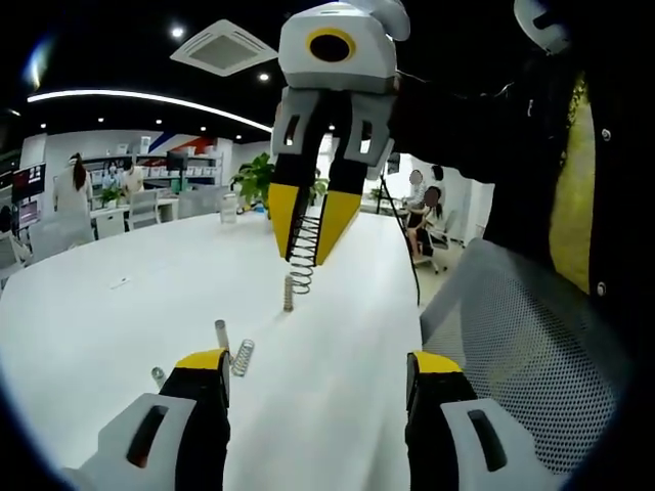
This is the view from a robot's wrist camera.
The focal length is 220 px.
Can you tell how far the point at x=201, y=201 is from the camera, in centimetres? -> About 305.5 cm.
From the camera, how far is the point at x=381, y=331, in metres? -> About 0.301 m.
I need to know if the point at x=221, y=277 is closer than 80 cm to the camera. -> Yes.
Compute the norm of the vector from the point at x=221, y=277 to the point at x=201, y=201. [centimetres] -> About 328.1 cm.
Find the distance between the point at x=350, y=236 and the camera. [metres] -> About 0.915 m.
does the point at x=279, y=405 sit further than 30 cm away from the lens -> No.
